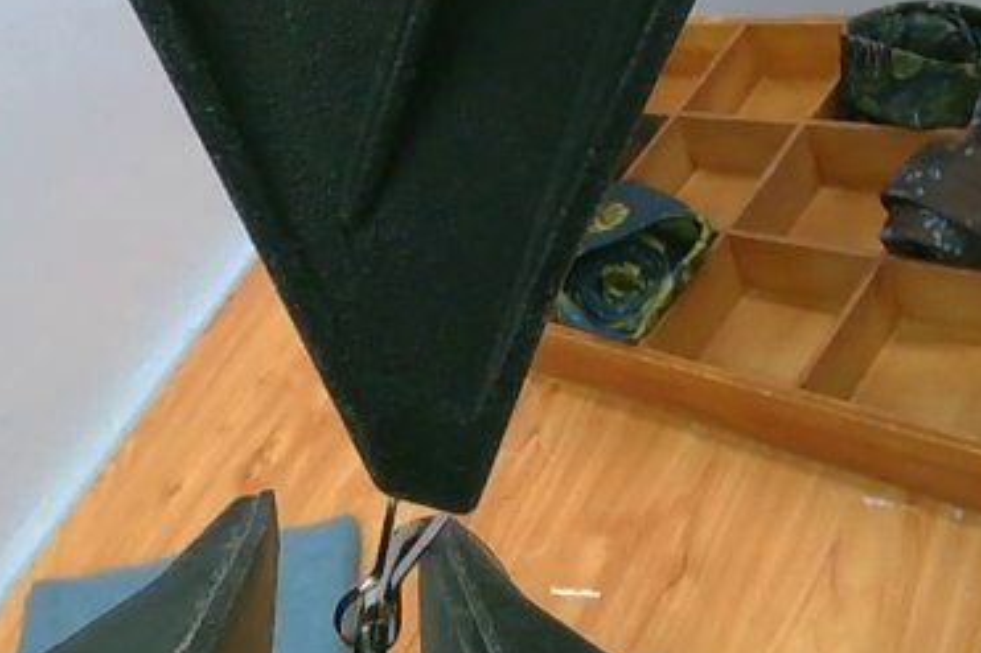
Hit the wooden divided tray at [940, 382] from its right side, as seen in the image: would it move toward the picture's middle? Answer: yes
If this photo were rotated 90 degrees counterclockwise, would the wooden divided tray at [940, 382] end up nearer the bottom or top? Answer: top
